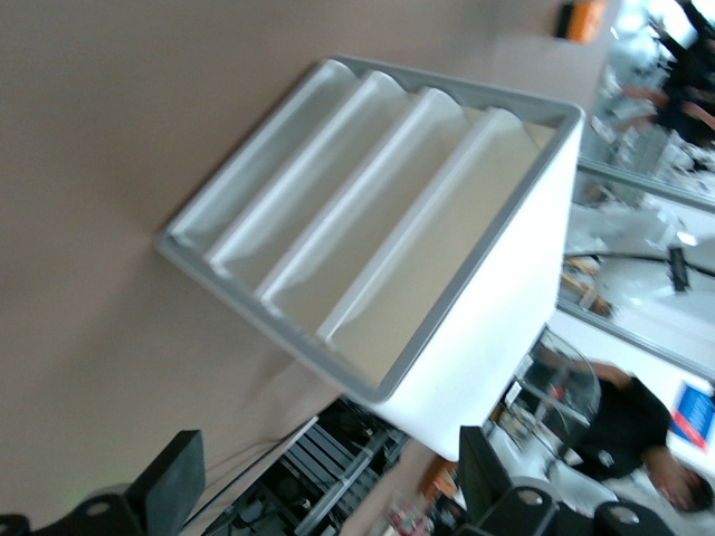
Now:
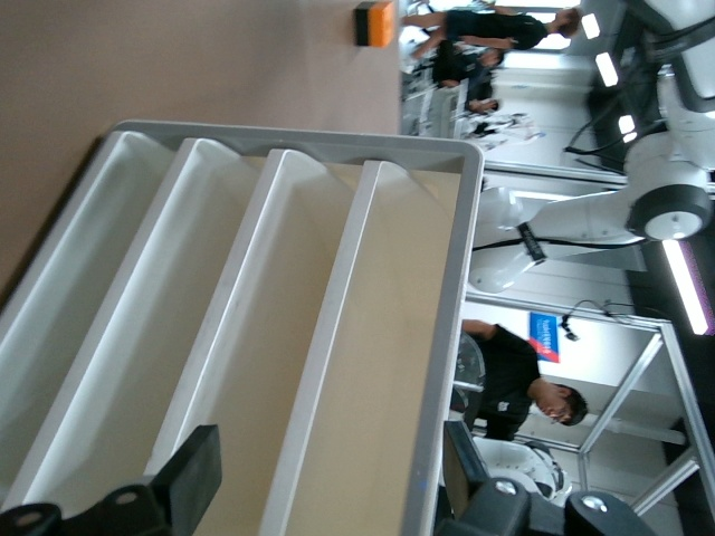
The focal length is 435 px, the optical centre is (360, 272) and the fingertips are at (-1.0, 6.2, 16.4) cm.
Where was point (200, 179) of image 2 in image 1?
[372, 103]
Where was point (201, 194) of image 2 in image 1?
[369, 114]
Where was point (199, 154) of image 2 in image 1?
[377, 85]
